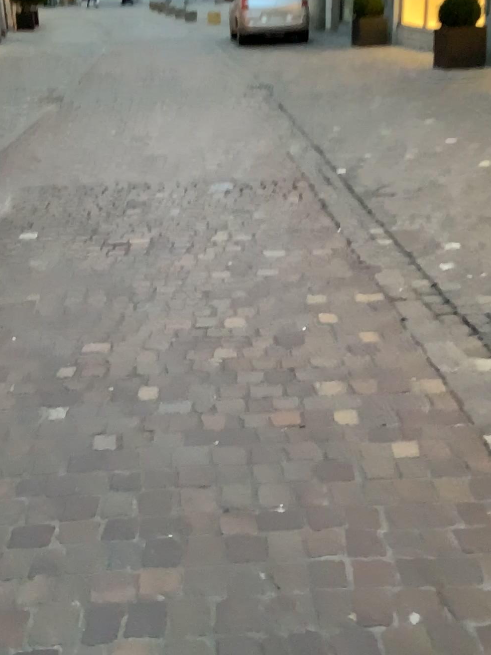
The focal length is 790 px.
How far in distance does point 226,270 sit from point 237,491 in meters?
1.88

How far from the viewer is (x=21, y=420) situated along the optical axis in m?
2.58

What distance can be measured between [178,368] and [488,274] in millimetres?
1698

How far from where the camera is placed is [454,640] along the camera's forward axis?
167 cm

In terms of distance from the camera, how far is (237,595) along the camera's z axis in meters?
1.79

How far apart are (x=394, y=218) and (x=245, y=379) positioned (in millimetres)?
2293

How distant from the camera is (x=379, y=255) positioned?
4087 millimetres

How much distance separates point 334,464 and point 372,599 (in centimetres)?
56

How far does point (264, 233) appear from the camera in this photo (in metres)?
4.50

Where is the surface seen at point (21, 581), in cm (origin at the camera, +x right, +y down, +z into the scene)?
(-52, 59, 186)

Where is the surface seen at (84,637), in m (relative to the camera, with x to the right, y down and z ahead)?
(-0.34, 0.65, 1.69)

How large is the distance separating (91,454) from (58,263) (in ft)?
6.37

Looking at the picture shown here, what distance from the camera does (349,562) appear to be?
1.90 metres

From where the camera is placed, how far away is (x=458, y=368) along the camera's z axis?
288cm

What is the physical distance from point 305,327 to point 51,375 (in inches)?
40.8

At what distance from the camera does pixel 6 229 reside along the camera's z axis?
4722 millimetres

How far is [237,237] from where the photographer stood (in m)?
4.44

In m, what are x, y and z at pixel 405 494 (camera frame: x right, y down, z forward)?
(0.43, 0.45, 2.16)
